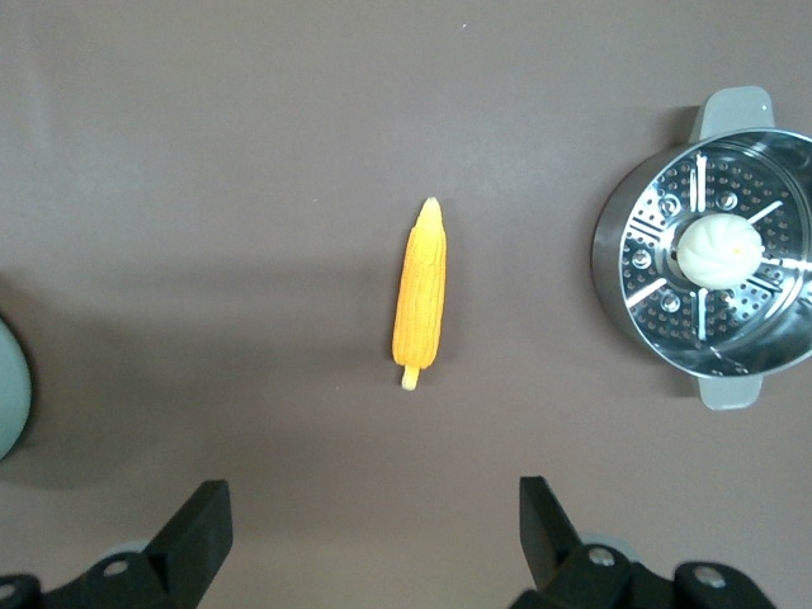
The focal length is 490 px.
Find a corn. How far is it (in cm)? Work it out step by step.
Position in the image: (421, 300)
Edge pixels: (410, 390), (432, 197)
Apparent size = √((432 − 410)² + (390 − 197)²) = 194 px
Physical size ≈ 21.1 cm
Distance from the camera = focal length × physical size ÷ apparent size = 490 × 21.1 ÷ 194 = 53.3 cm
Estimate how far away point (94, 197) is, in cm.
53.6
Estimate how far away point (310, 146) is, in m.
0.52
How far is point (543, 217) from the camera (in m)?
0.53
